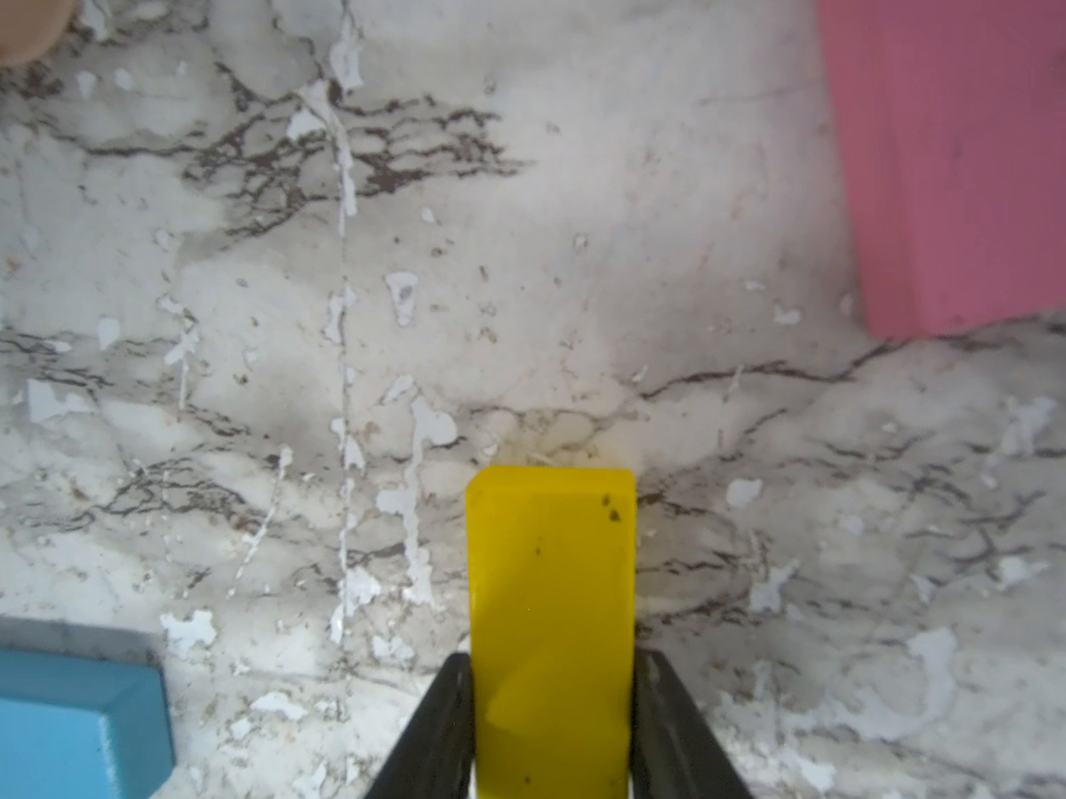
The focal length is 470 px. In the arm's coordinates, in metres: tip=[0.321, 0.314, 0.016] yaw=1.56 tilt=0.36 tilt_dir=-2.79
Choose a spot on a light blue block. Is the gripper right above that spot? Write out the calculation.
Light blue block: at (39, 730)
Spot straight below the gripper: (545, 684)
Error right in the picture ≈ -0.116 m
Error up in the picture ≈ -0.019 m
Picture right, in the arm's axes = (cos(yaw), sin(yaw)) = (cos(1.56), sin(1.56)) = (0.011, 1.000)
Picture up, in the arm's axes = (-sin(yaw), cos(yaw)) = (-1.000, 0.011)
Move = error right * picture right + error up * picture up = -0.116 * (0.011, 1.000) + (-0.019) * (-1.000, 0.011) = (0.018, -0.116) m
New position = tip + move = (0.321, 0.314) + (0.018, -0.116) = (0.339, 0.198) m
Distance to move = sqrt(0.018^2 + (-0.116)^2) = 0.117 m
Lined up (within 0.02 m)? 0.117 >= 0.02, so no
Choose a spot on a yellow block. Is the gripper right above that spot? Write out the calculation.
Yellow block: at (551, 521)
Spot straight below the gripper: (545, 684)
Error right in the picture ≈ 0.003 m
Error up in the picture ≈ 0.036 m
Picture right, in the arm's axes = (cos(yaw), sin(yaw)) = (cos(1.56), sin(1.56)) = (0.011, 1.000)
Picture up, in the arm's axes = (-sin(yaw), cos(yaw)) = (-1.000, 0.011)
Move = error right * picture right + error up * picture up = 0.003 * (0.011, 1.000) + 0.036 * (-1.000, 0.011) = (-0.036, 0.003) m
New position = tip + move = (0.321, 0.314) + (-0.036, 0.003) = (0.285, 0.317) m
Distance to move = sqrt((-0.036)^2 + 0.003^2) = 0.036 m
Lined up (within 0.02 m)? 0.036 >= 0.02, so no
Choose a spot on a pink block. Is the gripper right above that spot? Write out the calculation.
Pink block: at (974, 91)
Spot straight below the gripper: (545, 684)
Error right in the picture ≈ 0.061 m
Error up in the picture ≈ 0.097 m
Picture right, in the arm's axes = (cos(yaw), sin(yaw)) = (cos(1.56), sin(1.56)) = (0.011, 1.000)
Picture up, in the arm's axes = (-sin(yaw), cos(yaw)) = (-1.000, 0.011)
Move = error right * picture right + error up * picture up = 0.061 * (0.011, 1.000) + 0.097 * (-1.000, 0.011) = (-0.096, 0.062) m
New position = tip + move = (0.321, 0.314) + (-0.096, 0.062) = (0.225, 0.376) m
Distance to move = sqrt((-0.096)^2 + 0.062^2) = 0.114 m
Lined up (within 0.02 m)? 0.114 >= 0.02, so no
